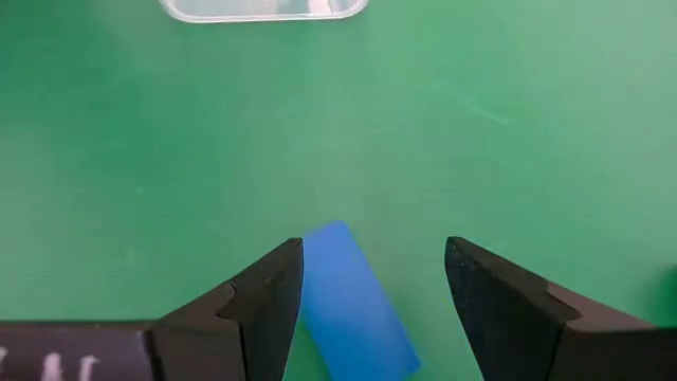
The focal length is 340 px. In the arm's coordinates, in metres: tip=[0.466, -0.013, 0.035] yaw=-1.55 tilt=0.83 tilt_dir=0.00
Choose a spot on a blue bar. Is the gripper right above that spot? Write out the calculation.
Blue bar: at (354, 303)
Going straight down, the gripper lands at: (366, 268)
Error right in the image: about -0.004 m
Error up in the image: about -0.013 m
Image right, in the arm's axes = (cos(yaw), sin(yaw)) = (cos(-1.55), sin(-1.55)) = (0.021, -1.000)
Image up, in the arm's axes = (-sin(yaw), cos(yaw)) = (1.000, 0.021)
Move = error right * image right + error up * image up = -0.004 * (0.021, -1.000) + (-0.013) * (1.000, 0.021) = (-0.013, 0.004) m
New position = tip + move = (0.466, -0.013) + (-0.013, 0.004) = (0.453, -0.009) m
Length of the move = sqrt((-0.013)^2 + 0.004^2) = 0.014 m
Lined up (within 0.02 m)? 0.014 < 0.02, so yes
